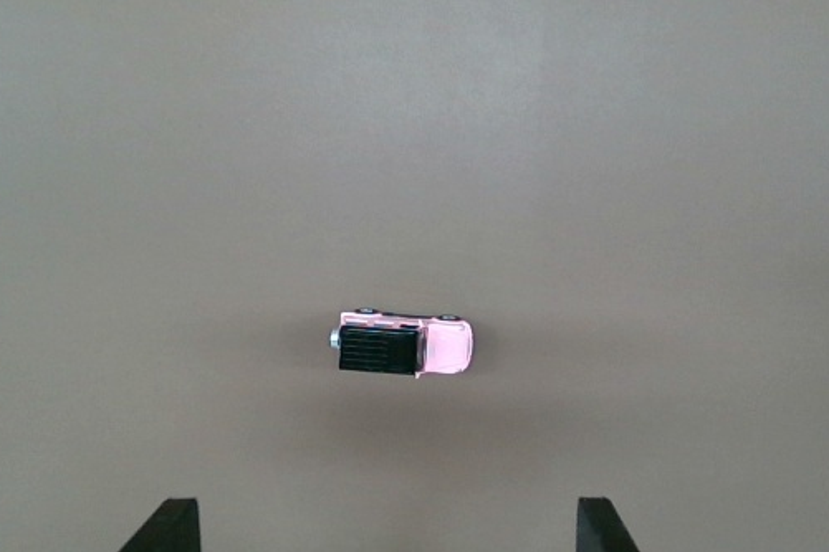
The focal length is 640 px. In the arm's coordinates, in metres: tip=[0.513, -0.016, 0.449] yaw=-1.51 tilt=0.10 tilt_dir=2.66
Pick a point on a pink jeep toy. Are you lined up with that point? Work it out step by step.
Pink jeep toy: pixel (376, 341)
Going straight down, the gripper lands at: (445, 250)
Error right in the picture ≈ -0.061 m
Error up in the picture ≈ -0.073 m
Picture right, in the arm's axes = (cos(yaw), sin(yaw)) = (cos(-1.51), sin(-1.51)) = (0.061, -0.998)
Picture up, in the arm's axes = (-sin(yaw), cos(yaw)) = (0.998, 0.061)
Move = error right * picture right + error up * picture up = -0.061 * (0.061, -0.998) + (-0.073) * (0.998, 0.061) = (-0.077, 0.056) m
Goal = tip + move = (0.513, -0.016) + (-0.077, 0.056) = (0.436, 0.040) m
Length of the move = sqrt((-0.077)^2 + 0.056^2) = 0.095 m
Lined up (within 0.02 m)? 0.095 >= 0.02, so no
